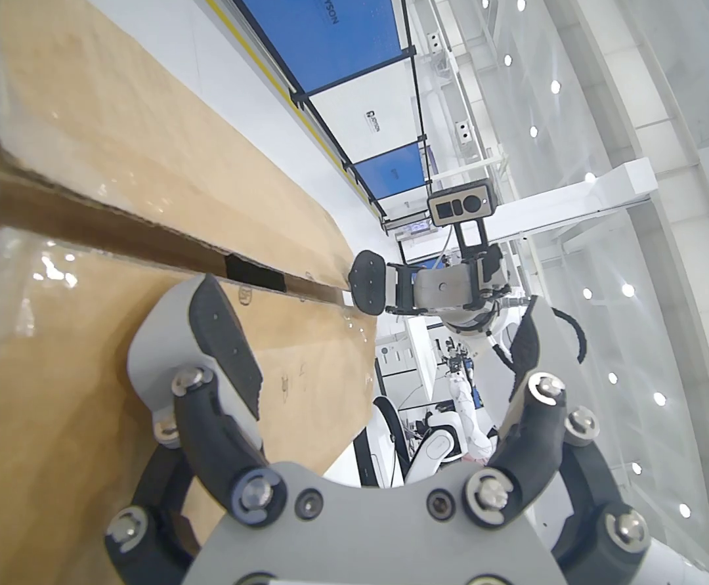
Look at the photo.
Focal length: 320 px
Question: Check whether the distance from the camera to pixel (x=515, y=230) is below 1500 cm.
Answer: Yes

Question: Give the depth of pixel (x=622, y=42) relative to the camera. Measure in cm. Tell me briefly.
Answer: It's roughly 519 cm from the lens.

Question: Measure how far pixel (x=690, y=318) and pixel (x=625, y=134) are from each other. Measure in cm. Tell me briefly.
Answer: About 418 cm.

